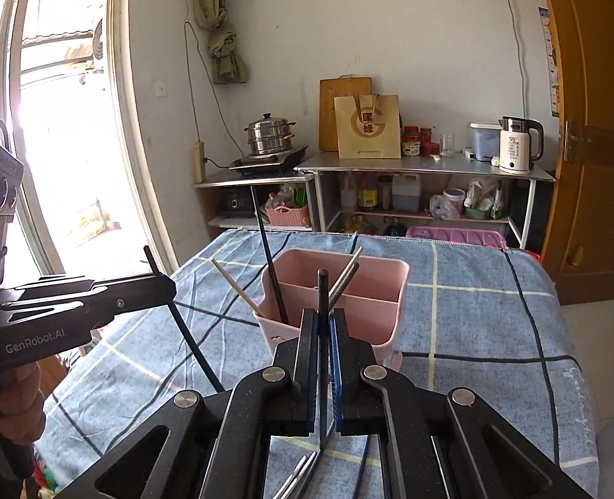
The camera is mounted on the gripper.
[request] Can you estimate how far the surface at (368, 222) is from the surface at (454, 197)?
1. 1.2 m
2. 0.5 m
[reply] 2.
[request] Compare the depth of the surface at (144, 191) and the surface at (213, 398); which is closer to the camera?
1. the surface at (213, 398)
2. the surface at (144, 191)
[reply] 1.
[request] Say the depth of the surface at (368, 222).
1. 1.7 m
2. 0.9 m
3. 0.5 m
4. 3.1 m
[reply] 1.
